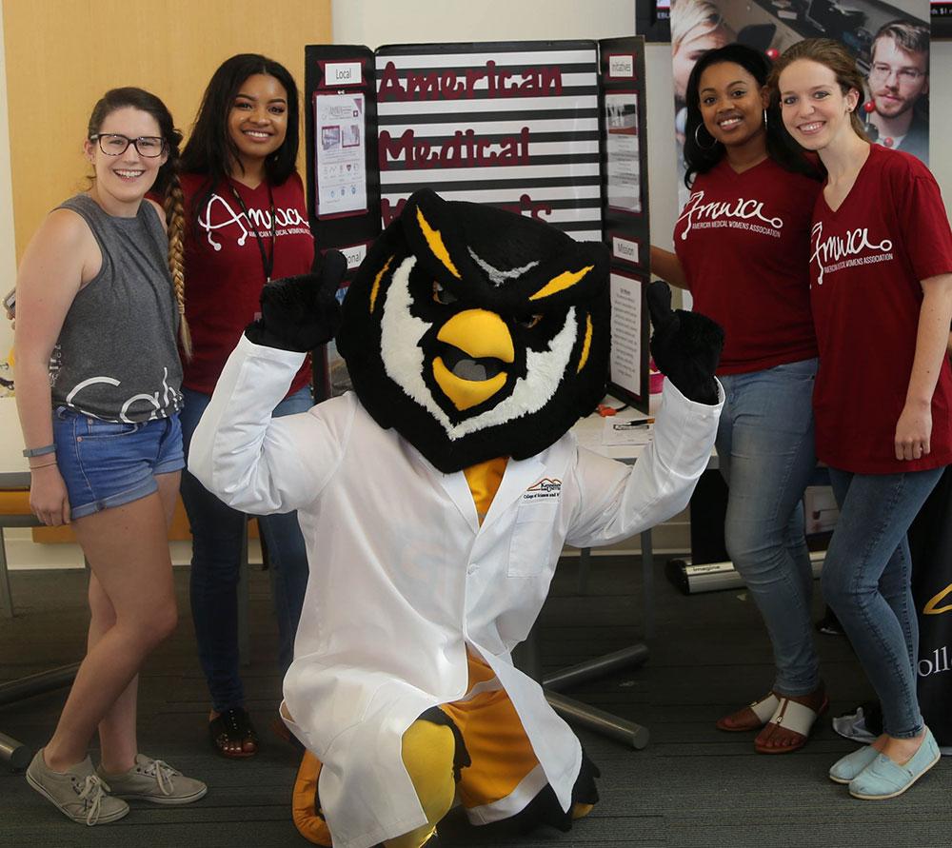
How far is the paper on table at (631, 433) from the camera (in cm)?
292.2
